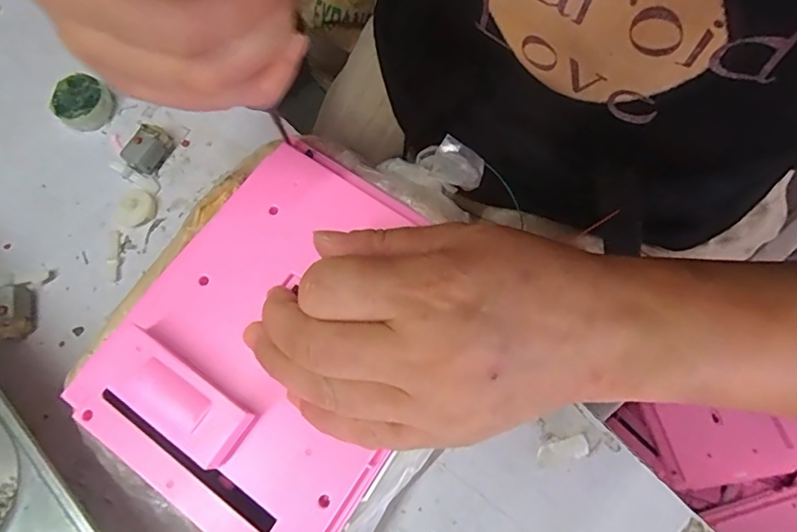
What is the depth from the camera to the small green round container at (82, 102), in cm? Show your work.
Edges: (49, 104), (116, 104)
Actual span parallel to the image plane ≈ 4.2 cm
Span in pixels = 116 − 49 = 67 px
Focal length ≈ 520 px
Distance from the camera = focal length × actual span ÷ span in pixels = 520 × 4.2 ÷ 67 = 32.6 cm
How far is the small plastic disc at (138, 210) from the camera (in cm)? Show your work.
Edges: (115, 210), (157, 210)
Actual span parallel to the image plane ≈ 2.4 cm
Span in pixels = 157 − 115 = 42 px
Distance from the camera = focal length × actual span ÷ span in pixels = 520 × 2.4 ÷ 42 = 29.7 cm
